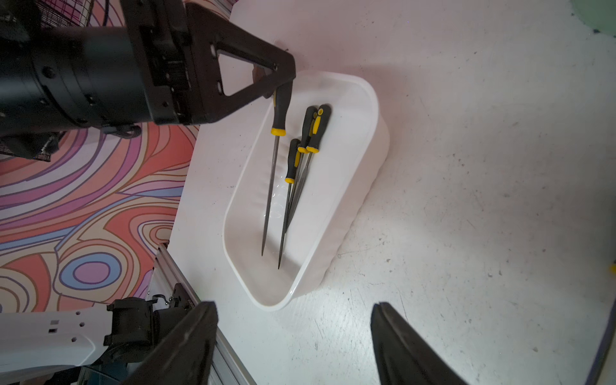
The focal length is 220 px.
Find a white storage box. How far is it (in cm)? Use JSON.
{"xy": [354, 174], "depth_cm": 19.5}
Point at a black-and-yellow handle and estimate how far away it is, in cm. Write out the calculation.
Location: (294, 154)
Edges: (290, 183), (296, 138)
Span in the image = sqrt((296 - 290)**2 + (183 - 138)**2) = 45 px
Real span ~ 6.5 cm
Depth = focal length * real span / span in the image = 220 * 6.5 / 45 = 31.8 cm
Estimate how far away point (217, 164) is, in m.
0.516
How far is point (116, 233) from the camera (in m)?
0.584
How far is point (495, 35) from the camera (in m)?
0.199
